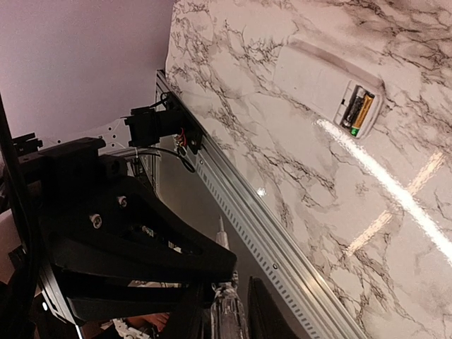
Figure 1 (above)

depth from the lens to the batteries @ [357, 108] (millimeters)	200
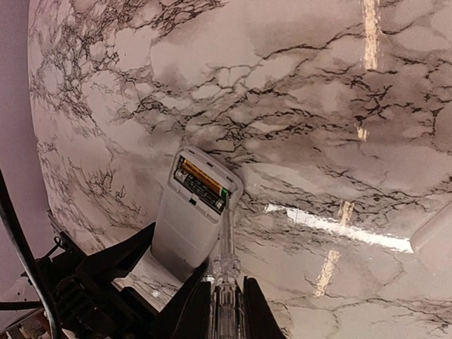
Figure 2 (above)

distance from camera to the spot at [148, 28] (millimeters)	171
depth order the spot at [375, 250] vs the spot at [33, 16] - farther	spot at [33, 16]
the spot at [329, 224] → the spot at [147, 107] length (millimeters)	165
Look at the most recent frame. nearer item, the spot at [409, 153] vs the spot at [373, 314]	spot at [409, 153]
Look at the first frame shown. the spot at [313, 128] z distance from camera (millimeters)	267
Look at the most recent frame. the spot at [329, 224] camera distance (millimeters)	135
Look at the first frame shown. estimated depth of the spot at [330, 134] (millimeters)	247
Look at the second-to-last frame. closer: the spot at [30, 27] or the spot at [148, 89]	spot at [30, 27]
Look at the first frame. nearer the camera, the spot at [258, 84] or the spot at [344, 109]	spot at [344, 109]
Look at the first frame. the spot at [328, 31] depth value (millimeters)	211
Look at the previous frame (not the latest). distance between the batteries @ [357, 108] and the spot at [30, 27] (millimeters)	681
